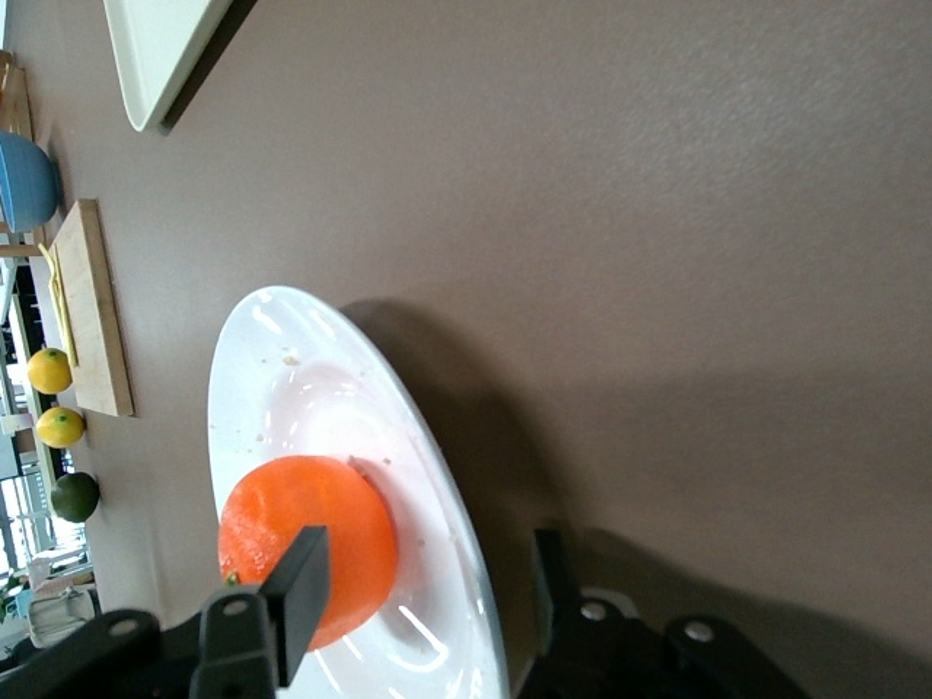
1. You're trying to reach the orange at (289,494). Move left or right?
left
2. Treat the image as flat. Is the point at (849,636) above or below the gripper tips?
below
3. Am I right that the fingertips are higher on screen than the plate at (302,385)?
no
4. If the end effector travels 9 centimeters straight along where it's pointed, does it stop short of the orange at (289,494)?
no
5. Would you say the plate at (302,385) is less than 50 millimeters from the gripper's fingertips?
no
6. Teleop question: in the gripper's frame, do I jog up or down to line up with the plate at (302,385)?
up
